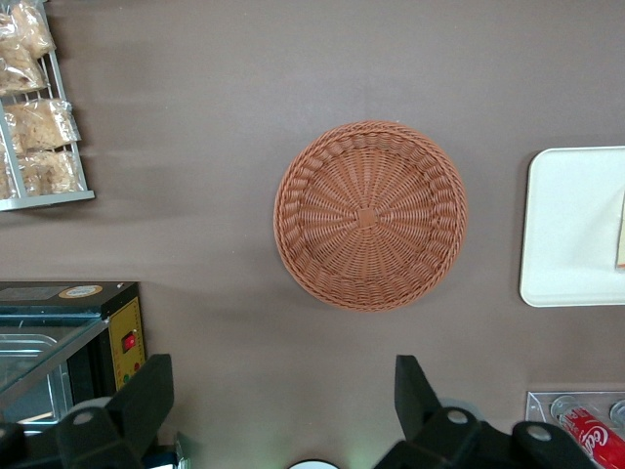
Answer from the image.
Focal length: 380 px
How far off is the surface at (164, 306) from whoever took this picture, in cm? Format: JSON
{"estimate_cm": 66.7}
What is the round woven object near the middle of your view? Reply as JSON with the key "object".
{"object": "wicker basket"}
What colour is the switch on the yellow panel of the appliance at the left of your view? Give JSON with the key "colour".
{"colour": "red"}
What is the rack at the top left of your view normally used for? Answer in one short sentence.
It is used to hold and display goods.
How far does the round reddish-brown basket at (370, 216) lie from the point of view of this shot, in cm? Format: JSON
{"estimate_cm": 61.1}
